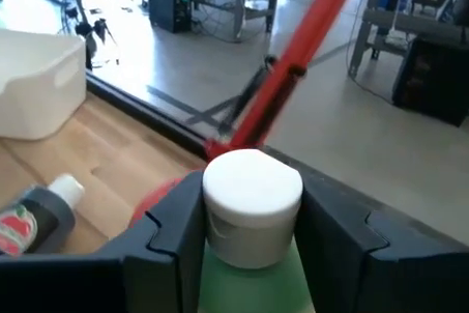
Operator: Any idea how wide the white cap at column 253, row 193 is (metres)?
Robot: 0.023 m
Operator: The white cap at column 253, row 193 — depth (metres)?
Robot: 0.086 m
Operator: Roughly how long would you say the white cap at column 253, row 193 is (metres)?
Robot: 0.033 m
